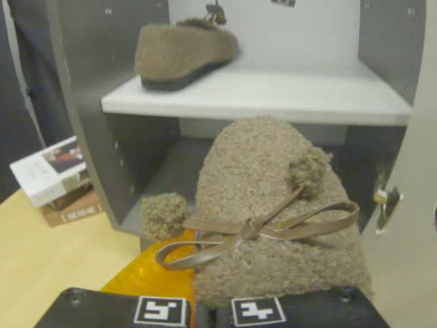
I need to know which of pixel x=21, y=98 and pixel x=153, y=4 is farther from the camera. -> pixel x=21, y=98
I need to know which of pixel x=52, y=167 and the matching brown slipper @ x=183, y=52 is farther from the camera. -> pixel x=52, y=167
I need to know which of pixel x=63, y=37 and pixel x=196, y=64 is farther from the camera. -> pixel x=196, y=64
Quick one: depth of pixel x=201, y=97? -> approx. 294 millimeters
